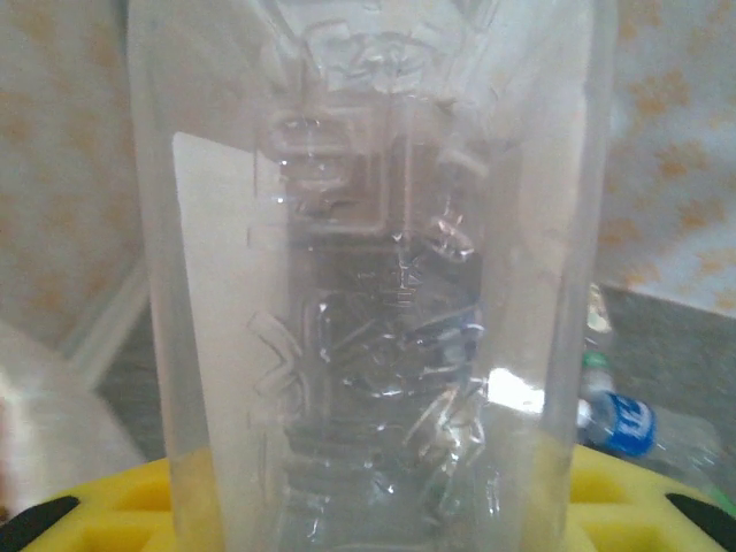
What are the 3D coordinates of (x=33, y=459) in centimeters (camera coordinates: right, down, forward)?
(-12.9, 7.2, 17.6)

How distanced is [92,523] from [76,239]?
0.571 meters

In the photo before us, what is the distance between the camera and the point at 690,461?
0.483m

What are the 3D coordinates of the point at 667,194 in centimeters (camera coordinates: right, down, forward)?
(37.7, -10.2, 55.4)

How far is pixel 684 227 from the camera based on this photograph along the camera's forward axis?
0.583 metres

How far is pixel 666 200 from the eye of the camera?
559mm

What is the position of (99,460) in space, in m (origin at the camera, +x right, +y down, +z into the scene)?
(-0.111, 0.078, 0.190)

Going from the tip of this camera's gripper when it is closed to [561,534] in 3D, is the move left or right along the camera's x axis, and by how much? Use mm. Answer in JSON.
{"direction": "right", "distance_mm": 24}

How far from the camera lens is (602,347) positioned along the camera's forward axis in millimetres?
616

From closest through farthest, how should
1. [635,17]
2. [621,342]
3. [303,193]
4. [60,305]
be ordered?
1. [303,193]
2. [635,17]
3. [60,305]
4. [621,342]

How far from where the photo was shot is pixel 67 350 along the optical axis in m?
0.530

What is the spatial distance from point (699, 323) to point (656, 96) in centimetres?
38.2

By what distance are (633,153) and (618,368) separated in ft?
0.914

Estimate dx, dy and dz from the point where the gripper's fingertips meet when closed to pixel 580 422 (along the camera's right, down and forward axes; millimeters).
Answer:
(244, 129, 411)

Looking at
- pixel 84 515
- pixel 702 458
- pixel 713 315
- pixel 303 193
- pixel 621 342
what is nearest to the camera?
pixel 84 515

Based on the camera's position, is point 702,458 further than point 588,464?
Yes

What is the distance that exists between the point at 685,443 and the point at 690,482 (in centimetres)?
3.9

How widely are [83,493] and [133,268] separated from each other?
597 millimetres

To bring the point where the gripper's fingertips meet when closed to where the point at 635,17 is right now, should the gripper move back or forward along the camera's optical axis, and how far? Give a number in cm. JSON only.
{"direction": "forward", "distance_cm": 32.7}

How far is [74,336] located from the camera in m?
0.542

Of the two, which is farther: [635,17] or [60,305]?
[60,305]

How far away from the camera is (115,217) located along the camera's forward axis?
60.2 cm

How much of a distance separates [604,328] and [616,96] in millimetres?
272

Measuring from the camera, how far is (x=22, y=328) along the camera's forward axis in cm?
48.4

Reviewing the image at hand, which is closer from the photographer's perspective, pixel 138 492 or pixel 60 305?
pixel 138 492

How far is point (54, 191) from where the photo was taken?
481mm

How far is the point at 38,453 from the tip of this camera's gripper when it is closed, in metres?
0.158
